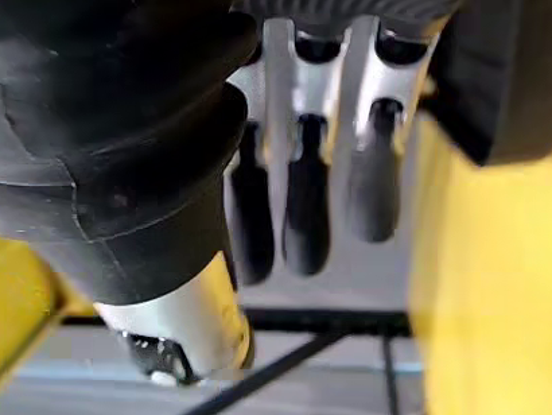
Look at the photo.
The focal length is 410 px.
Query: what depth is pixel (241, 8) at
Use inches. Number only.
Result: 3.6
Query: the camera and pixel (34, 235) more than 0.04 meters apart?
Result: Yes.
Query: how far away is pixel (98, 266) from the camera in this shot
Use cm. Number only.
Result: 7.8
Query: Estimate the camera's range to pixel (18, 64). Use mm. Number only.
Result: 48
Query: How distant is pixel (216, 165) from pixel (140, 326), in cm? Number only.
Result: 4.5
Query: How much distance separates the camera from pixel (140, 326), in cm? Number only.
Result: 9.4
